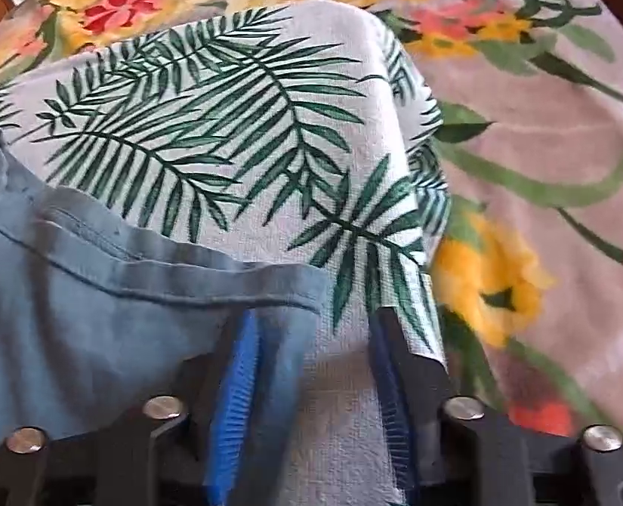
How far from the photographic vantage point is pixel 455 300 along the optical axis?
408 mm

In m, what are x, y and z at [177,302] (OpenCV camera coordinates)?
(-0.040, 0.015, 0.136)

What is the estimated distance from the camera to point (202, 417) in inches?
3.11

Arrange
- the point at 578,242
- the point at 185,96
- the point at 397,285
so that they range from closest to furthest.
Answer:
the point at 397,285 → the point at 185,96 → the point at 578,242

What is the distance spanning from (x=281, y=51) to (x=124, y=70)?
0.09 meters

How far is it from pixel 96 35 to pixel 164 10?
0.520 feet

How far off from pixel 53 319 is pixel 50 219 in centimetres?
4.7

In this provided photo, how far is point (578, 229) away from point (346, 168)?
1.202 feet

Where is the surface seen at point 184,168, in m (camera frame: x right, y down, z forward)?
(-0.049, -0.032, 0.175)

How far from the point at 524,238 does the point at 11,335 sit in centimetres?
42.9

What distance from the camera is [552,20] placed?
1.980 feet

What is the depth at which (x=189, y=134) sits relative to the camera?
18.6 centimetres

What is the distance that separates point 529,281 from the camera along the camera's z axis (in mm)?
404

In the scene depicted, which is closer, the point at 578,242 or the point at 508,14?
the point at 578,242

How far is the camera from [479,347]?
1.250ft

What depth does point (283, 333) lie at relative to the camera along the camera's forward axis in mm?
124

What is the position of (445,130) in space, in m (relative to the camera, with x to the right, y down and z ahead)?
(0.157, -0.142, 0.522)

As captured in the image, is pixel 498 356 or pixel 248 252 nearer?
pixel 248 252

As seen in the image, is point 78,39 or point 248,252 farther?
point 78,39

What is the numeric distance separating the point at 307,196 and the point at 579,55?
0.61 meters

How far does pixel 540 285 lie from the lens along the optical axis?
40.0cm

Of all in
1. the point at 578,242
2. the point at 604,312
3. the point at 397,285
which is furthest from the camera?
the point at 578,242

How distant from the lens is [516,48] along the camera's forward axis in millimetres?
582
